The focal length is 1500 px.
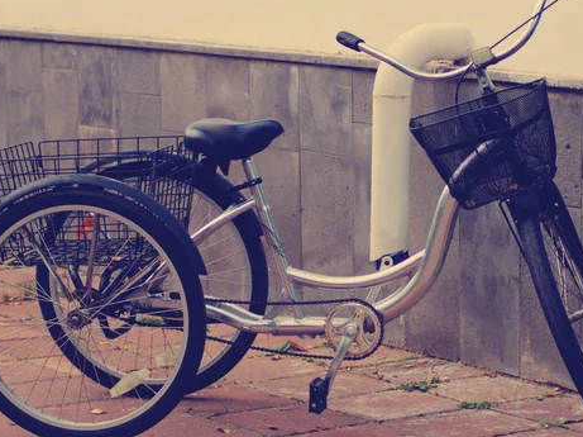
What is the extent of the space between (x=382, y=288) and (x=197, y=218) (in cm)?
75

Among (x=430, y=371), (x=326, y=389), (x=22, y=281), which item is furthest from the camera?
(x=22, y=281)

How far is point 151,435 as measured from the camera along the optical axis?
17.2 feet

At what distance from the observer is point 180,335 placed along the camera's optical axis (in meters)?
6.12

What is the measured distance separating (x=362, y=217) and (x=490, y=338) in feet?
2.87

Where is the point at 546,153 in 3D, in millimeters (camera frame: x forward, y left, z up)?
(4759, -813, 205)

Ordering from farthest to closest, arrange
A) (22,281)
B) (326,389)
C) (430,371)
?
(22,281) > (430,371) > (326,389)

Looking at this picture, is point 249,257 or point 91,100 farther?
point 91,100

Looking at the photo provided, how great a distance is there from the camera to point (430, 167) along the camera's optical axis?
6.34m

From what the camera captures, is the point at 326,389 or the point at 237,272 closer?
the point at 326,389

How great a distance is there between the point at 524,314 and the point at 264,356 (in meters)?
1.19

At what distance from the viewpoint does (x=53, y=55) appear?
8.56 metres

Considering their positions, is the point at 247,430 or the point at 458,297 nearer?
the point at 247,430

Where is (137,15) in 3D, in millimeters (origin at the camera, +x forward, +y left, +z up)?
(7974, 822, 1078)

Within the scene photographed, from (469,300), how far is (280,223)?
126 centimetres

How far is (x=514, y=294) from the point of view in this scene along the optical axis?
6028 mm

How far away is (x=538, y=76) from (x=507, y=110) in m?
1.20

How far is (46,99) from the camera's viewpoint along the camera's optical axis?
28.5ft

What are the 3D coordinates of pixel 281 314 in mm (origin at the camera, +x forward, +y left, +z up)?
(5444, 37, -349)

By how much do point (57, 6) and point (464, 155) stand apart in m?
4.35

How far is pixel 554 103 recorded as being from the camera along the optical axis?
225 inches

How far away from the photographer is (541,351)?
594cm

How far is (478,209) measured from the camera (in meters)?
6.16
